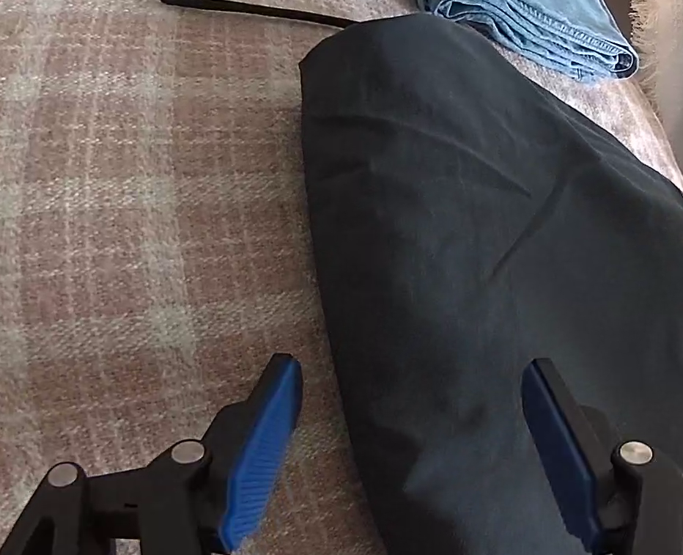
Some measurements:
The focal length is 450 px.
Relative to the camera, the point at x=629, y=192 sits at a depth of 0.162 m.
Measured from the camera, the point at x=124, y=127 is 0.122 m away.
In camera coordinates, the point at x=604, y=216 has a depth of 0.159 m.
